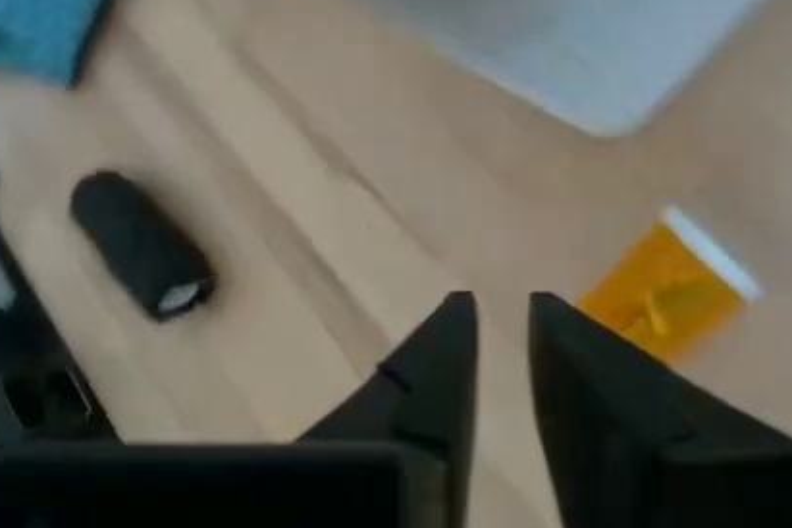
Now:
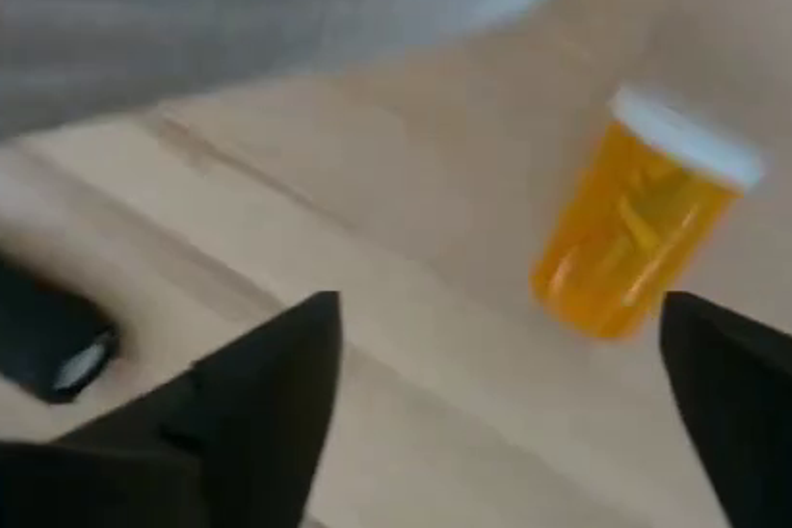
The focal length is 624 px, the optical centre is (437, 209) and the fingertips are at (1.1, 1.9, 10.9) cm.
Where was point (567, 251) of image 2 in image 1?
[597, 313]
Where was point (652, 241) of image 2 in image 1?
[665, 331]
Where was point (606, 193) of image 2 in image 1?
[639, 275]
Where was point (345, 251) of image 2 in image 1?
[422, 269]
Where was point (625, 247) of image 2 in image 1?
[644, 327]
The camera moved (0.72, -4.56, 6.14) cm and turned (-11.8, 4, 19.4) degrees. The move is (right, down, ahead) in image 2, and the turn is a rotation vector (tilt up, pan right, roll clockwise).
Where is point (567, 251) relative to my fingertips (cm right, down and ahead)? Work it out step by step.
In image 1: (597, 313)
Lens distortion: small
Corrected for the turn = (597, 313) rotated by (11.8, -4, -19.4) degrees = (555, 135)
Shift in y = 135 - 251 = -116 px
Pixels from centre = 135 - 209 = -74 px
Depth = (focal length * move down - pixels from centre * move ahead) / shift = (624 * (-4.56) - (-74) * 6.14) / (-116) = (-2845.44 - (-454.36)) / (-116) = -2391.08 / (-116) = 20.6 cm
Right of the camera = (x - centre x) * depth / focal length = (567 - 437) * 20.6 / 624 = 4.3 cm
Down from the camera = (y - centre y) * depth / focal length = (251 - 209) * 20.6 / 624 = 1.4 cm
From the fingertips = (right, down, depth) - fingertips = (4.3, 1.4, 20.6) - (1.1, 1.9, 10.9) = (3.2, -0.5, 9.7) cm
Would closing now pinch that exact spot? no
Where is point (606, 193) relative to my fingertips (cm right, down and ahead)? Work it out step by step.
In image 1: (639, 275)
Lens distortion: small
Corrected for the turn = (639, 275) rotated by (11.8, -4, -19.4) degrees = (583, 85)
Shift in y = 85 - 193 = -108 px
Pixels from centre = 85 - 209 = -124 px
Depth = (focal length * move down - pixels from centre * move ahead) / shift = (624 * (-4.56) - (-124) * 6.14) / (-108) = (-2845.44 - (-761.36)) / (-108) = -2084.08 / (-108) = 19.3 cm
Right of the camera = (x - centre x) * depth / focal length = (606 - 437) * 19.3 / 624 = 5.2 cm
Down from the camera = (y - centre y) * depth / focal length = (193 - 209) * 19.3 / 624 = -0.5 cm
From the fingertips = (right, down, depth) - fingertips = (5.2, -0.5, 19.3) - (1.1, 1.9, 10.9) = (4.1, -2.4, 8.4) cm
Would closing now pinch that exact spot? no
